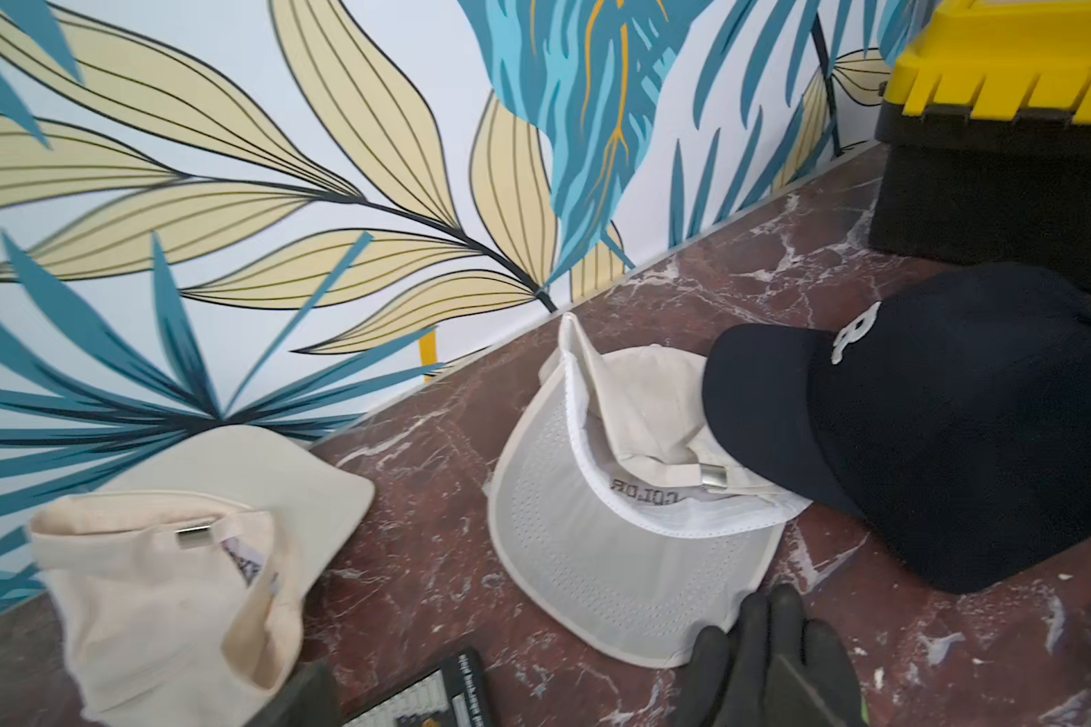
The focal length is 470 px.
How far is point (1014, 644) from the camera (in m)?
0.25
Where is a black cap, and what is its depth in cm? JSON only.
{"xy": [992, 419], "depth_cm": 23.1}
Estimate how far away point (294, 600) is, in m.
0.31
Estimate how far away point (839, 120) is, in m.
0.59
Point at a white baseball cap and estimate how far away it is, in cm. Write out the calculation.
Pixel: (179, 561)
Endpoints: (40, 510), (301, 632)
Size in pixels = sqrt((301 - 40)**2 + (632 - 510)**2) = 288 px
Real size ~ 20.0 cm
Distance from the camera = focal length * real size / size in pixels = 470 * 20.0 / 288 = 32.6 cm
